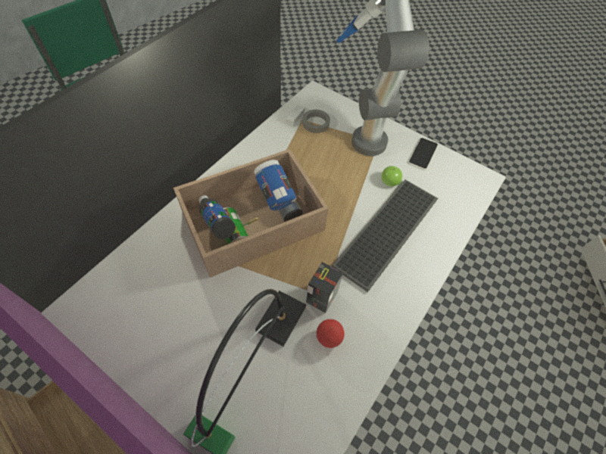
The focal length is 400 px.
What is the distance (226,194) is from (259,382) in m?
0.594

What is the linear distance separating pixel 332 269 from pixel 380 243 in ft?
0.814

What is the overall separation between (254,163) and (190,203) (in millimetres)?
236

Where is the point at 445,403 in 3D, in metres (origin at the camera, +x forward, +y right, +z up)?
(1.867, 0.660, -0.822)

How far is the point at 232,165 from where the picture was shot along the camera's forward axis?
4.595 ft

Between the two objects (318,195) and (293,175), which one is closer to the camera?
(318,195)

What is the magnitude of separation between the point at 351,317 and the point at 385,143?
662 millimetres

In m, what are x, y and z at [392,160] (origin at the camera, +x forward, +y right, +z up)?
(1.446, 0.323, 0.238)

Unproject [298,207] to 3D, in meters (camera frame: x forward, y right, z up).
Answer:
(1.236, -0.015, 0.059)

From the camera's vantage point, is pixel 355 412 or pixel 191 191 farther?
pixel 191 191

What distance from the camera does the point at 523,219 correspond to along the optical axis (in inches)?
97.08

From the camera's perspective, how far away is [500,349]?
2.019m

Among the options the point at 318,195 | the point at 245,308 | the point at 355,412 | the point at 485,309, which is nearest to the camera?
the point at 245,308

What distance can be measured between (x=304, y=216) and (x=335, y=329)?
0.329 m

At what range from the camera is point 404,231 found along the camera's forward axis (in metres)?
1.260

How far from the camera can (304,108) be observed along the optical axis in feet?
5.054

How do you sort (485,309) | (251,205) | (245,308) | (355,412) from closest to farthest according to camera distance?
1. (245,308)
2. (355,412)
3. (251,205)
4. (485,309)

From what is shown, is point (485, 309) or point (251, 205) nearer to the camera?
point (251, 205)

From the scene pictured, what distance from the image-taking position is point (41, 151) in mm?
1033

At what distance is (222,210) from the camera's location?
113.2 cm

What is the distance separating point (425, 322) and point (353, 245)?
1.072 metres

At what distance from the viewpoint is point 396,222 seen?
1281mm

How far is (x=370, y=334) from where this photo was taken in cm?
109.3
